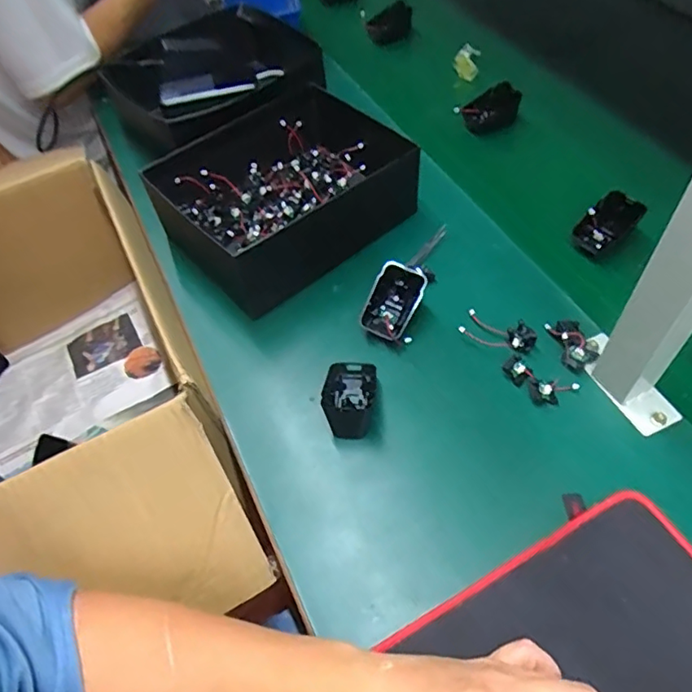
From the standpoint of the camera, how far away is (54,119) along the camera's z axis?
0.776 meters

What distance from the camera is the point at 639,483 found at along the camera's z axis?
44.3cm

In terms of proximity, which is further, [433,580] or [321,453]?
[321,453]

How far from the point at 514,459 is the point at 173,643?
0.292m

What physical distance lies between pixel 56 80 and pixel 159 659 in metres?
0.686

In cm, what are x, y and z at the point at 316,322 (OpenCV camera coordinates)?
(-3.0, -2.3, 56.4)

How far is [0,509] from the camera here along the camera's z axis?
414mm

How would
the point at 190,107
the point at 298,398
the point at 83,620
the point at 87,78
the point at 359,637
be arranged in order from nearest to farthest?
the point at 83,620, the point at 359,637, the point at 298,398, the point at 190,107, the point at 87,78

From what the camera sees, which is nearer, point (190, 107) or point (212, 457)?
point (212, 457)

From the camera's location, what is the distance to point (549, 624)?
0.398 m

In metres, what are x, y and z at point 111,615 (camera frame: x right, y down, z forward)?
(-0.154, 0.176, 0.368)

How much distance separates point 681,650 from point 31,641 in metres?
0.412

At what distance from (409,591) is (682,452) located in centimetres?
24.6

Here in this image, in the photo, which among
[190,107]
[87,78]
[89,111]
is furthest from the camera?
[89,111]

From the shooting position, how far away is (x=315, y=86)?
25.76 inches

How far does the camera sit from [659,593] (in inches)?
15.68

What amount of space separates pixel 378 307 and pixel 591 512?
0.834 ft

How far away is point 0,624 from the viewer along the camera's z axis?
30.7 cm

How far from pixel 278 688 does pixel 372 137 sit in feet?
1.785

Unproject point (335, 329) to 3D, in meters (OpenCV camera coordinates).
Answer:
(-0.010, -0.016, 0.555)

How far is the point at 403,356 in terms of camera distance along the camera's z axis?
1.753 feet

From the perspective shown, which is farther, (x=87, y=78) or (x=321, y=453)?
(x=87, y=78)

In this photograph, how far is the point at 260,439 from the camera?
1.647 feet
